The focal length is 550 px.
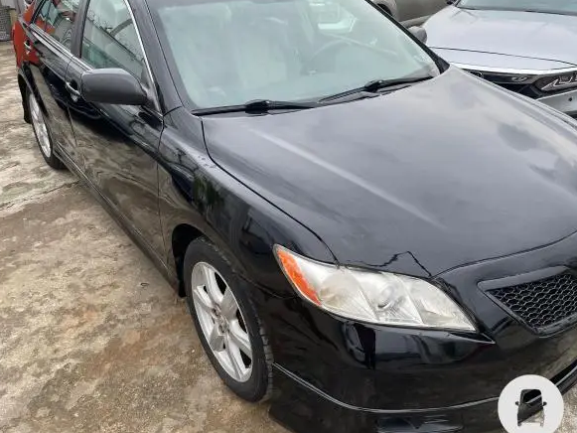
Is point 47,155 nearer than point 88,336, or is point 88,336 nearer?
point 88,336

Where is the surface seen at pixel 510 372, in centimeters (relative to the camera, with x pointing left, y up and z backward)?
(-67, -47, -164)

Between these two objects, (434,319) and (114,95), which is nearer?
(434,319)

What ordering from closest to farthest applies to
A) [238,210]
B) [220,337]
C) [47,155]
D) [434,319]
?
1. [434,319]
2. [238,210]
3. [220,337]
4. [47,155]

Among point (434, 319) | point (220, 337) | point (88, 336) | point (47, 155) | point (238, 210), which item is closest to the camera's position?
point (434, 319)

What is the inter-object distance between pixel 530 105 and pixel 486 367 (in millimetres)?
1492

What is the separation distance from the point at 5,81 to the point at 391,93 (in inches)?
266

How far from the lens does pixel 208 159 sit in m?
2.10

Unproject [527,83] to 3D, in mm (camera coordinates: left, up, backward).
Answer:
(-1758, 974, -3956)

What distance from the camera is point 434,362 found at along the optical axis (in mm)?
1582

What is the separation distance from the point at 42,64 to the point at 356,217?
2974mm

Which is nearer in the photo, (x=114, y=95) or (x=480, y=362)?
(x=480, y=362)

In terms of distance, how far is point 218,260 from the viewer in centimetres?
202

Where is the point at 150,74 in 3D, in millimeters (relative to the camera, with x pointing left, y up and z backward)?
(593, 610, -2419)

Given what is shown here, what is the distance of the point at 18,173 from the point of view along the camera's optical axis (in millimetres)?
4646

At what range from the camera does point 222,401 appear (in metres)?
2.32

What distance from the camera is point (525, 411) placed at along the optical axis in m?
1.75

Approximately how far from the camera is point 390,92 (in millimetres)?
2554

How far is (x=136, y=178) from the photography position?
2.61m

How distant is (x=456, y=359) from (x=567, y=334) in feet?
1.34

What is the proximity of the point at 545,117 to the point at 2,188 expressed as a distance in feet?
12.8

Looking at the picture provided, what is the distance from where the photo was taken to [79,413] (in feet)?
7.64

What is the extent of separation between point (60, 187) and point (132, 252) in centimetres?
128
